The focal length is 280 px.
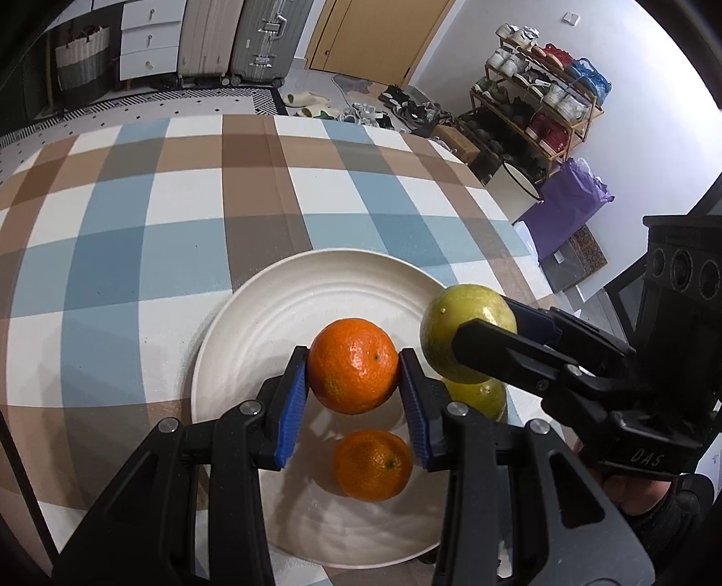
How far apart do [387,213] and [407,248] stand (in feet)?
0.14

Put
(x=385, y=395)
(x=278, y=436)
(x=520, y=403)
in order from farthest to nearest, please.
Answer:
(x=520, y=403)
(x=385, y=395)
(x=278, y=436)

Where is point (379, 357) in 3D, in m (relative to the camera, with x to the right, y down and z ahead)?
(0.007, 0.025, 0.107)

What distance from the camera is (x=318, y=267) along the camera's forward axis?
177 millimetres

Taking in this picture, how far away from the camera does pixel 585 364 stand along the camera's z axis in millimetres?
123

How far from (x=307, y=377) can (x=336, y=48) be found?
2.27 metres

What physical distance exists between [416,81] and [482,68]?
72.0 centimetres

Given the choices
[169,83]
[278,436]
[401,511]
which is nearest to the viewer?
[278,436]

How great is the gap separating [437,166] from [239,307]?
351mm

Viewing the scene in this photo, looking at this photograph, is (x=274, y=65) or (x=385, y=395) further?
(x=274, y=65)

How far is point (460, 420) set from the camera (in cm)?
7.3

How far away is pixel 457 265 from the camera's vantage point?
270 mm

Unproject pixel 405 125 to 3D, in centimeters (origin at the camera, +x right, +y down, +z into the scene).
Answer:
(27.1, -99.4, 144.1)

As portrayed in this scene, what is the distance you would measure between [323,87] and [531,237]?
1.52 metres

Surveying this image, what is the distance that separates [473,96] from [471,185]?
1491 mm

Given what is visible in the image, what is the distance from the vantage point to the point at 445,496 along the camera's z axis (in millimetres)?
144

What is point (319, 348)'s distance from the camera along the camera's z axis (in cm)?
10.8

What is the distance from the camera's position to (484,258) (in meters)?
0.30

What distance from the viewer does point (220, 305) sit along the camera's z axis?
16.0 centimetres

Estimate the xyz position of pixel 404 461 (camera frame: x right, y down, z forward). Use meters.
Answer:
(0.022, 0.083, 0.119)

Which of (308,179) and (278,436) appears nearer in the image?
(278,436)

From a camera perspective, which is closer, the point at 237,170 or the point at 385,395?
the point at 385,395

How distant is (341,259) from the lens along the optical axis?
0.18 metres
